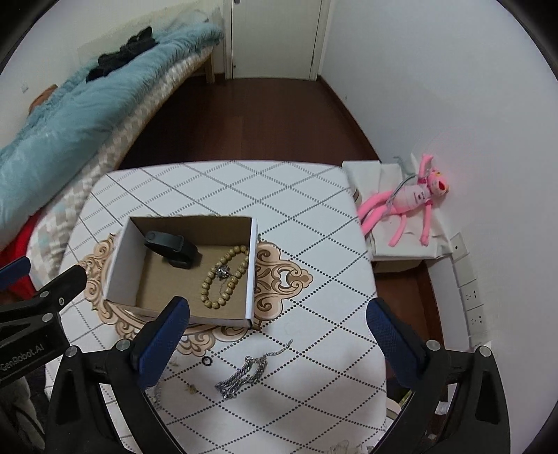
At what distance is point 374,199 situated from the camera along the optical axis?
68.3 cm

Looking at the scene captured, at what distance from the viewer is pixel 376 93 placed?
91.0 cm

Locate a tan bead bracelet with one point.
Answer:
[227, 276]

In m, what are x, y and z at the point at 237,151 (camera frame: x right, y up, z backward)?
(-0.219, 0.474, -1.106)

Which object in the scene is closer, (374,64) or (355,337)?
(355,337)

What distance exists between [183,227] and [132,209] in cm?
16.6

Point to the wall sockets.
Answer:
(471, 297)

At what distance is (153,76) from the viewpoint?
0.57 meters

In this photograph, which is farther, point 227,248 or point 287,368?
point 227,248

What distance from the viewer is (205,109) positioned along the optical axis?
134.5 centimetres

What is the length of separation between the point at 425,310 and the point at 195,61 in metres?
1.82

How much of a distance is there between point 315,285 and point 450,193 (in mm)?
657

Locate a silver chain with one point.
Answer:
(242, 374)

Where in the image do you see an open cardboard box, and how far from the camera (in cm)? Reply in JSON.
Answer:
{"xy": [117, 269], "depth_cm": 21.2}

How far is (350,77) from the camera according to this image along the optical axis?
115.4 centimetres

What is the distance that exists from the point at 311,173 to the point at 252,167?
0.11 metres

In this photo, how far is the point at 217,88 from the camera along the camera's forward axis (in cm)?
157.9

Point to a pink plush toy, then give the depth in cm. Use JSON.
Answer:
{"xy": [408, 206], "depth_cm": 66.0}

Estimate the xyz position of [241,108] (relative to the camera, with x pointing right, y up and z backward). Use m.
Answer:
(-0.265, 0.951, -1.369)

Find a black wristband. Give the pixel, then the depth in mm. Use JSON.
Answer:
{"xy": [173, 246], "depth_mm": 250}

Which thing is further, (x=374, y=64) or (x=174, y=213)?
(x=374, y=64)

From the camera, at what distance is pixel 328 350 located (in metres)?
0.25

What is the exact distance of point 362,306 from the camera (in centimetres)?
27.7
